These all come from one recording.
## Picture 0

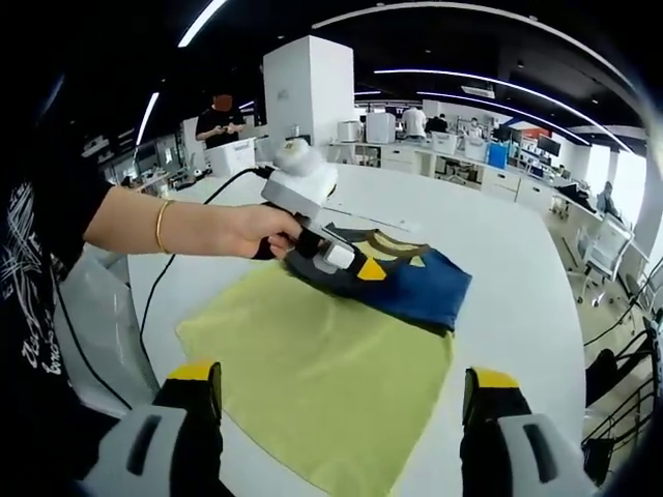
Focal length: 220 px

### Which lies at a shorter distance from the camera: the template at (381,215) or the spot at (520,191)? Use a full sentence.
Comparing the template at (381,215) and the spot at (520,191), the smaller distance from the camera belongs to the template at (381,215).

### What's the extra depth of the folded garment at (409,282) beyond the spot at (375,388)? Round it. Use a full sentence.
Subtracting the depth of the spot at (375,388) from that of the folded garment at (409,282) gives 13 centimetres.

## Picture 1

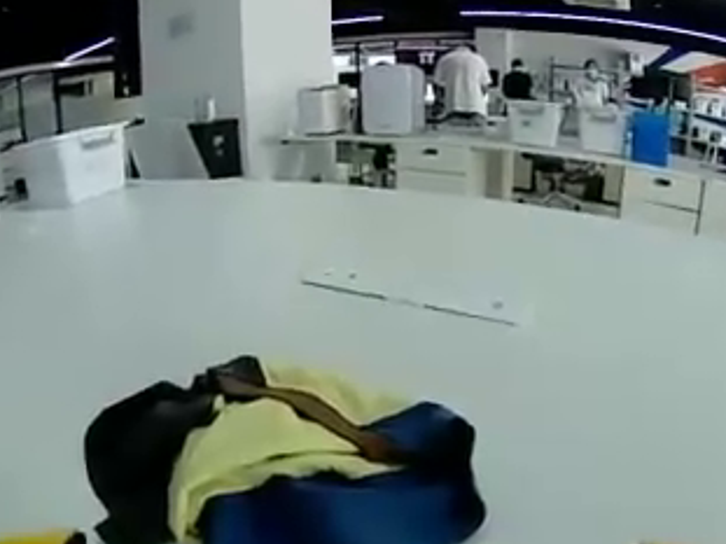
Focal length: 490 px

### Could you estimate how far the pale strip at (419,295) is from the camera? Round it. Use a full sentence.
Along the camera's viewing axis, the pale strip at (419,295) is 60 centimetres out.

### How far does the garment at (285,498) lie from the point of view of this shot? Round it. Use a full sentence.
The camera depth at the garment at (285,498) is 26 centimetres.

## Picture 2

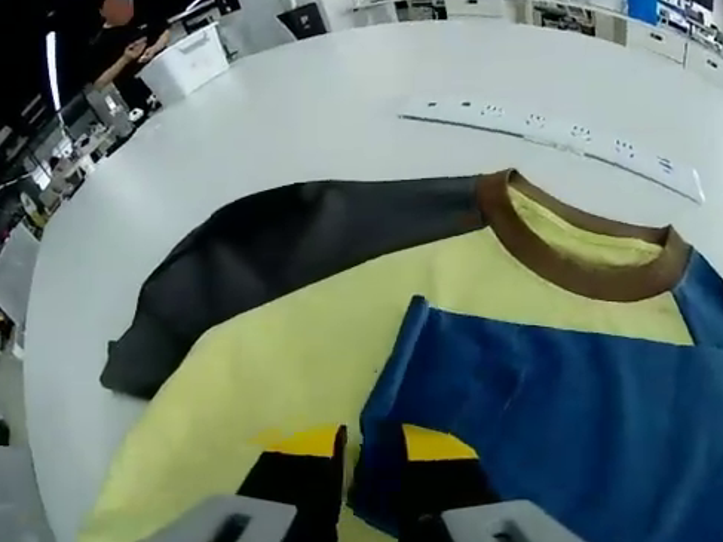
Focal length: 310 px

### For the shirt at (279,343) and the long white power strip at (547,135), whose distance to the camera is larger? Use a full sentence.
Of the two, the shirt at (279,343) and the long white power strip at (547,135), the farther is the long white power strip.

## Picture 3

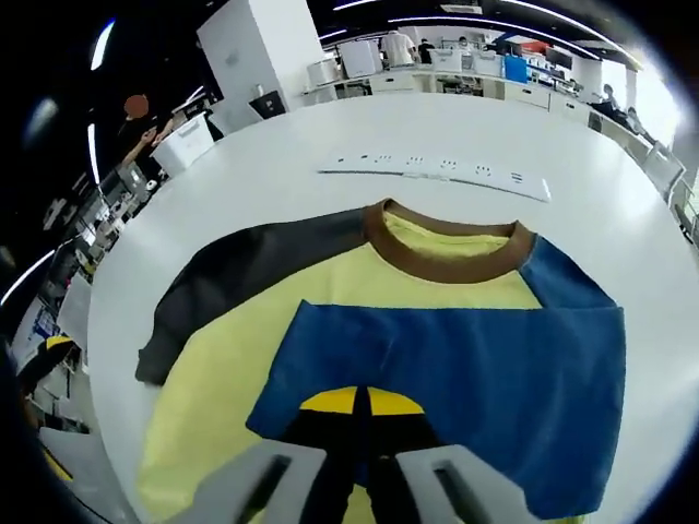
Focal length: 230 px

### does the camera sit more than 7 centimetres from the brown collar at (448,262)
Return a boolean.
True

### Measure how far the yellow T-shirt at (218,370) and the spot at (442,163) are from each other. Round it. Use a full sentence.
Going straight from the yellow T-shirt at (218,370) to the spot at (442,163) covers 31 centimetres.

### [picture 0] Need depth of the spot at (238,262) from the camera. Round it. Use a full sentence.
The range from the camera to the spot at (238,262) is 42 centimetres.

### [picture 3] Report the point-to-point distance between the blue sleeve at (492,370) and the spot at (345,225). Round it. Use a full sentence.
The 3D distance between the blue sleeve at (492,370) and the spot at (345,225) comes to 16 centimetres.

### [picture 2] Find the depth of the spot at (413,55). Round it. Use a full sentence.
From the look of it, the spot at (413,55) is 42 centimetres from the camera.

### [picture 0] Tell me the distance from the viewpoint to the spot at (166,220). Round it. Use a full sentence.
The distance from the camera to the spot at (166,220) is 17 centimetres.

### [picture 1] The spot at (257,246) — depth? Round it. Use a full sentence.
The spot at (257,246) is at a depth of 82 centimetres.

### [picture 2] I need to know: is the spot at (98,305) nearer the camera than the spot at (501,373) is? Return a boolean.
False

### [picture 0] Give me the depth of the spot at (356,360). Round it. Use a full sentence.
The range from the camera to the spot at (356,360) is 24 centimetres.

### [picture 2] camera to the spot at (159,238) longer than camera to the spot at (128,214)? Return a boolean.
False

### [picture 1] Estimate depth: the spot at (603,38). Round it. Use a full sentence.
The spot at (603,38) lies at roughly 569 centimetres from the camera.

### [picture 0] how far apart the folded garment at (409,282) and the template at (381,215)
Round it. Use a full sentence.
Going straight from the folded garment at (409,282) to the template at (381,215) covers 28 centimetres.

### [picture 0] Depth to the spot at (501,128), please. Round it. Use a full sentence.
From the lens, the spot at (501,128) is about 348 centimetres away.

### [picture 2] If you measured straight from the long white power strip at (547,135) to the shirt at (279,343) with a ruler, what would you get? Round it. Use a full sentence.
The long white power strip at (547,135) and the shirt at (279,343) are 25 centimetres apart.

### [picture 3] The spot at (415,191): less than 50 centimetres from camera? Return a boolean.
True

